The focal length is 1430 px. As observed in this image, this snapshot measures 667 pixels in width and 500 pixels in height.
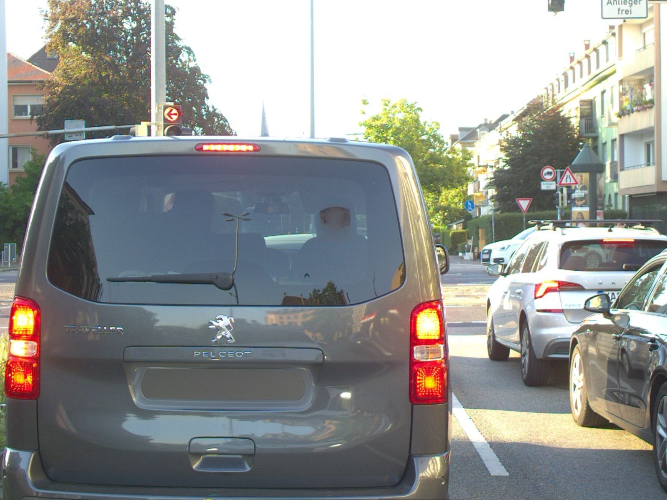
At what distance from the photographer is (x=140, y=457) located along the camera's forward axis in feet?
18.2

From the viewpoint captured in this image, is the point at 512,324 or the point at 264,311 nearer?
the point at 264,311

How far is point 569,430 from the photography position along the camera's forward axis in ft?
36.3

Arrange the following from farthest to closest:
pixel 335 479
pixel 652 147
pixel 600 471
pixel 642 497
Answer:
pixel 652 147
pixel 600 471
pixel 642 497
pixel 335 479

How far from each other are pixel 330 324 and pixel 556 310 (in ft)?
26.2

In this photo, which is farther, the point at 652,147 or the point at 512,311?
the point at 652,147

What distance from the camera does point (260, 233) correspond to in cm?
554

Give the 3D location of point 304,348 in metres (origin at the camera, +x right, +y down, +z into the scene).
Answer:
(-0.11, 0.38, 5.55)

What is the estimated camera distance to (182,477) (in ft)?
18.2

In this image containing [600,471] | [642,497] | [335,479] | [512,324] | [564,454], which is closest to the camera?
[335,479]

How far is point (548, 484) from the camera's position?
338 inches

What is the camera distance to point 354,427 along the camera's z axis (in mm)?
5539

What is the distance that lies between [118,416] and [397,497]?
3.71 ft

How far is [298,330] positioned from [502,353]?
1120 cm

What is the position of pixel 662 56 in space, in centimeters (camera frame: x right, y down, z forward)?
(1560, -915, 6771)

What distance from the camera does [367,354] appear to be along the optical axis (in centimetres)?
554

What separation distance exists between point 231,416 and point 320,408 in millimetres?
351

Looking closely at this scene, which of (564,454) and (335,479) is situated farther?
(564,454)

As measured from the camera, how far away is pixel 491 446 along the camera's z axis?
10105mm

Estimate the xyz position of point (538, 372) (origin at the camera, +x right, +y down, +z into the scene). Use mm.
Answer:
(1954, 1160, 13600)

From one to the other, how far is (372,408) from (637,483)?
147 inches

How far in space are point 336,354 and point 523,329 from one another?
9.50 meters

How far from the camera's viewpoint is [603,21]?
881 inches
